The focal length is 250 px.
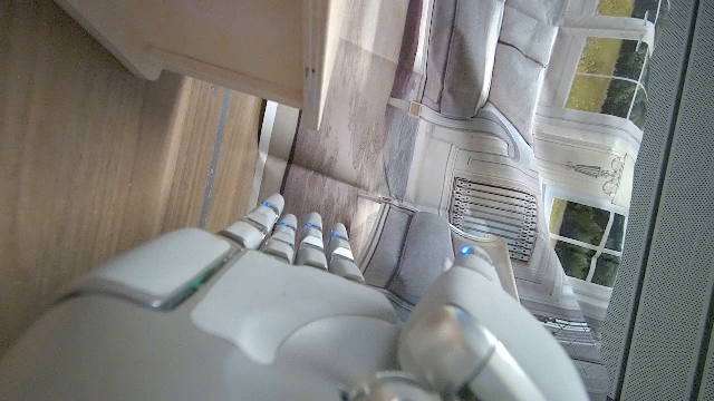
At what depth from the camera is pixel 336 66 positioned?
0.458 m

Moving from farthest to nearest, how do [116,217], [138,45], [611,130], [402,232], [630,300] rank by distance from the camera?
1. [630,300]
2. [611,130]
3. [402,232]
4. [116,217]
5. [138,45]

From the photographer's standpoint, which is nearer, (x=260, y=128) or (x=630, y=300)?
(x=260, y=128)

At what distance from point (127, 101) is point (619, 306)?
1.730 metres

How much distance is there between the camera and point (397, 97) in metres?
0.505

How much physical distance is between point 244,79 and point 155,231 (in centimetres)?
13.8

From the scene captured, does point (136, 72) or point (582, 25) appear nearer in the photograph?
point (136, 72)

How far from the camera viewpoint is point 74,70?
0.111 metres

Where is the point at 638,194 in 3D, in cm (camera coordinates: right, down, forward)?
(129.1, -5.1, 111.6)

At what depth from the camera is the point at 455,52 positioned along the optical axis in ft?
1.767

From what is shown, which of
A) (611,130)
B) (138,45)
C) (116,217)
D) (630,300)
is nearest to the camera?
(138,45)

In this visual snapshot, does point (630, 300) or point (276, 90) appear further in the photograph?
point (630, 300)

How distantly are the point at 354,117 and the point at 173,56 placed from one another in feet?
1.208

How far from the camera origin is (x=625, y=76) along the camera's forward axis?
555mm

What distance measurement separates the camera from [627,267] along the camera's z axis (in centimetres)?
111.8

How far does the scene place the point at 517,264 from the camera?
537 mm

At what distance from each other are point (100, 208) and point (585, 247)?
0.853m

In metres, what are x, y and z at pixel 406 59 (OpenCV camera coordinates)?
(0.109, -0.274, 0.498)

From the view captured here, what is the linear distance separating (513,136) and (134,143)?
0.645 metres

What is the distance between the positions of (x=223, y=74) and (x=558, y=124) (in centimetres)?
73.7

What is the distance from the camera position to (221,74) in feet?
0.468

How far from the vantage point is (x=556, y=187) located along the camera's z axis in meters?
0.606

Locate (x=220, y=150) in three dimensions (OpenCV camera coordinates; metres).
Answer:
(-0.152, -0.059, 0.286)
